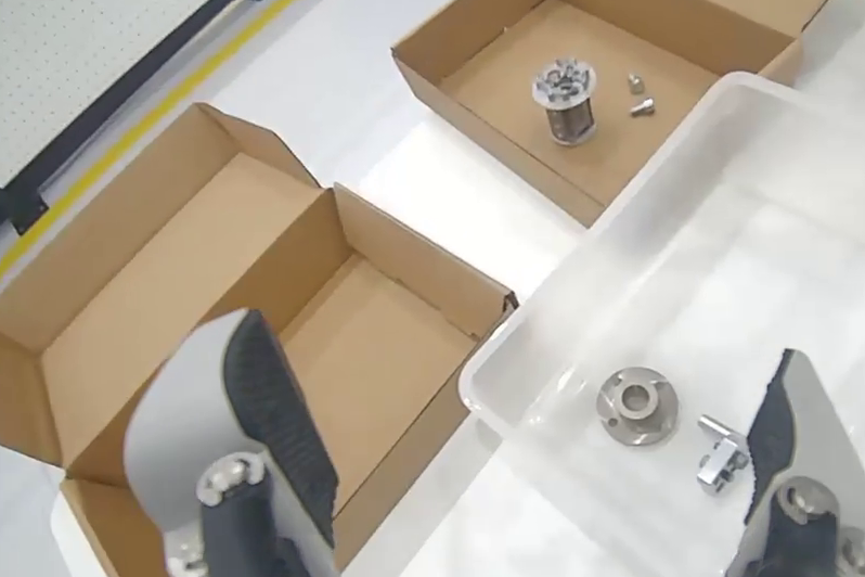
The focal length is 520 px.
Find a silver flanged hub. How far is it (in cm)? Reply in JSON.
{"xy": [638, 408], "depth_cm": 35.7}
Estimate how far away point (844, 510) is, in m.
0.084
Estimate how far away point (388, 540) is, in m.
0.366
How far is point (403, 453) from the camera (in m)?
0.358
